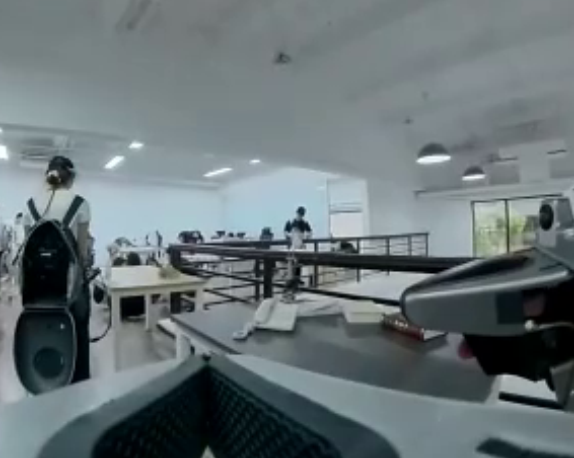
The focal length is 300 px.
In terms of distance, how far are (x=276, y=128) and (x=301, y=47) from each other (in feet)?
3.868

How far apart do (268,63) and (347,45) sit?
111.4cm

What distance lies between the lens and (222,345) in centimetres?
105.7

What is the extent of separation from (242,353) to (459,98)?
596.7 centimetres

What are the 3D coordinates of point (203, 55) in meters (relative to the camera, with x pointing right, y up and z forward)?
(-0.958, 2.210, 3.415)

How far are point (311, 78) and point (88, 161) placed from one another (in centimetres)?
427.9

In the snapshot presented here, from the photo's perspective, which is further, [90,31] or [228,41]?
[228,41]

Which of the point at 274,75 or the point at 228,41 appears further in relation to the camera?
the point at 274,75

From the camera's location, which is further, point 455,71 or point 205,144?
point 455,71

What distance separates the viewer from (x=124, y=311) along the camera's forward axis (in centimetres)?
350.5

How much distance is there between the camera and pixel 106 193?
5.132 metres

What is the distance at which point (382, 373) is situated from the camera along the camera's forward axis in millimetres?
874

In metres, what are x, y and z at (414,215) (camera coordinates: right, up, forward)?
(2.617, 0.246, 6.351)

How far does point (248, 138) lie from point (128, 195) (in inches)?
115.38

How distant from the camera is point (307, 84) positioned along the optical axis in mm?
4642

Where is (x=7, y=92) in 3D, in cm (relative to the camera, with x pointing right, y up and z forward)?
(-251.5, 128.9, 187.9)

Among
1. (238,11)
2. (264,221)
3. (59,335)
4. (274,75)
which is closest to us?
(59,335)

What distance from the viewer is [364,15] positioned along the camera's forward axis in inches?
127.96

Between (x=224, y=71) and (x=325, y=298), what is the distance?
325.8cm

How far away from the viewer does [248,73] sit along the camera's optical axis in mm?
3910

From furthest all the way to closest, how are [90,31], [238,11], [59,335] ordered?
[238,11], [90,31], [59,335]

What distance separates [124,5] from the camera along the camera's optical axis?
90.95 inches

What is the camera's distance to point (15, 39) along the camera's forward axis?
6.086ft
